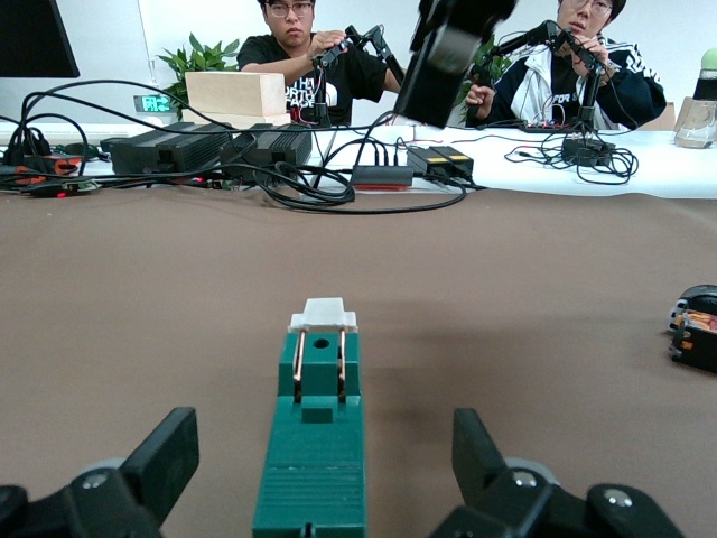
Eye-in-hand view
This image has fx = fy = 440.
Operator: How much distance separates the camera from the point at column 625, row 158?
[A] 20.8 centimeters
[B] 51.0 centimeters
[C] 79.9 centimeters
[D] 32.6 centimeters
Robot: C
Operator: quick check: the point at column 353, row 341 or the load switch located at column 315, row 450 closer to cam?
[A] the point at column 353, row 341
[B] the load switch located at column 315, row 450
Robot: B
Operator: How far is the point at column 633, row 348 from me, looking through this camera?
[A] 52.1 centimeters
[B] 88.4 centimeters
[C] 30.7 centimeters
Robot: C
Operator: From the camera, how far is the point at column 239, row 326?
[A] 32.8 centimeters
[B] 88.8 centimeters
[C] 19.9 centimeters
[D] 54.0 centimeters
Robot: A
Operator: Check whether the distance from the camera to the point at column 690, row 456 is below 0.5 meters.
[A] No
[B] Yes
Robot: B
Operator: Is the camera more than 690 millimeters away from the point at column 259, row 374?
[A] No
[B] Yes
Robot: A
